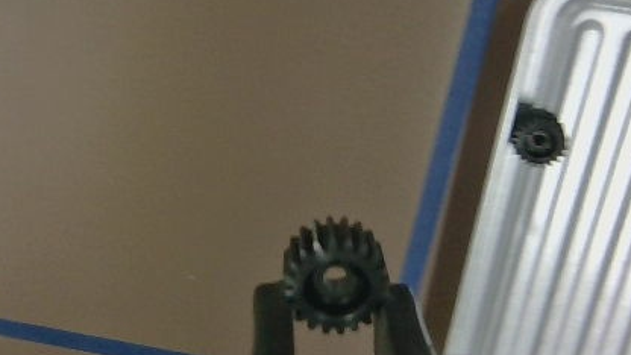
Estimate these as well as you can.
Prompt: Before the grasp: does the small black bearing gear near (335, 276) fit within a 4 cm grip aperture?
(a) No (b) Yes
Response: (b)

